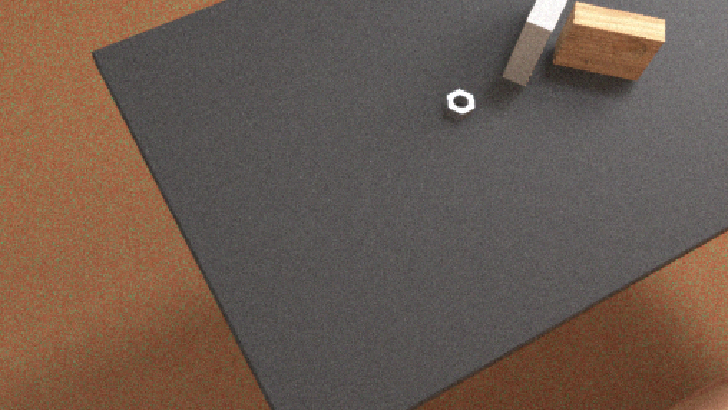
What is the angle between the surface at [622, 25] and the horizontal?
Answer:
Approx. 1°
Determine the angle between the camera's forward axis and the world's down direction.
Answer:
Approx. 28°
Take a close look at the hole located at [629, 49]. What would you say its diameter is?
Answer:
Approx. 41 mm
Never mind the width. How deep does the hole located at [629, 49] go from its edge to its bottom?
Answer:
Approx. 15 mm
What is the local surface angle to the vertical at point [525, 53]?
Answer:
Approx. 0°
